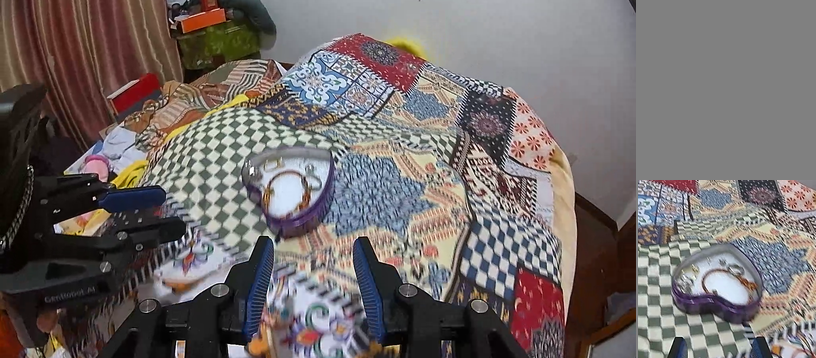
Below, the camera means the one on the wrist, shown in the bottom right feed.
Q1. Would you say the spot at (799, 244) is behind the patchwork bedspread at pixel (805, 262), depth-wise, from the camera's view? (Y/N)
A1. Y

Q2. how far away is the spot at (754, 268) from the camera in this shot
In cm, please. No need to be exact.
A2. Approx. 24 cm

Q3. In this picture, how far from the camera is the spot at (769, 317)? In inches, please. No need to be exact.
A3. Approx. 9 in

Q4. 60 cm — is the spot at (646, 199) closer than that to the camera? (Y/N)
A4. Y

